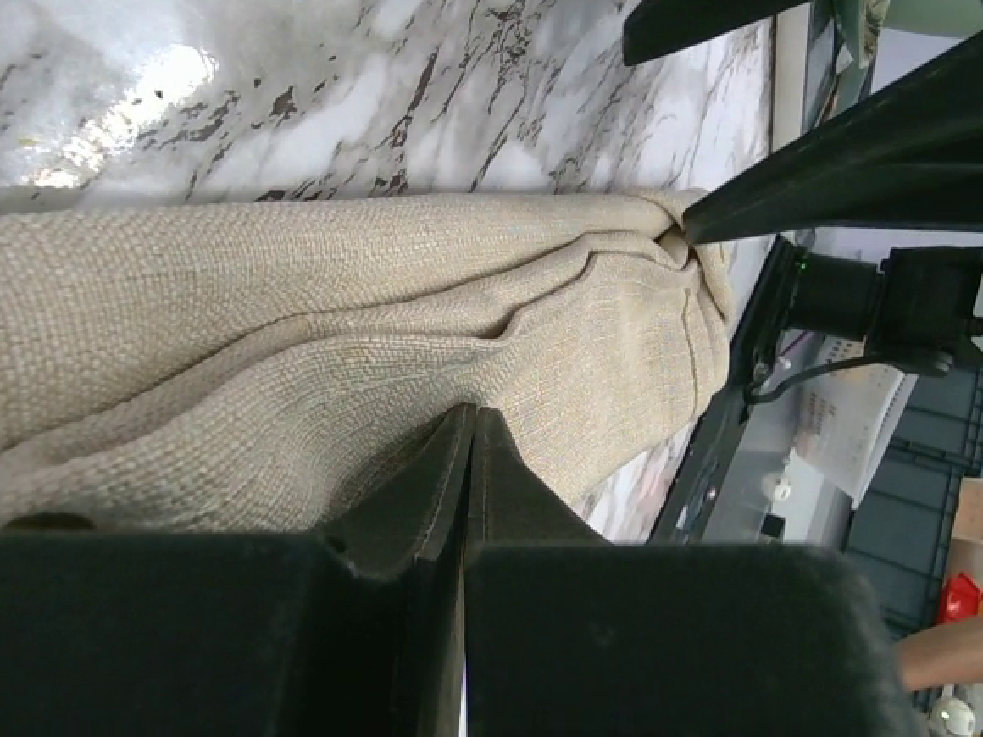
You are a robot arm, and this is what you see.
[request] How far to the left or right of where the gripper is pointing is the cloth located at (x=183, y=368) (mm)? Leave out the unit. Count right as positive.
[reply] -34
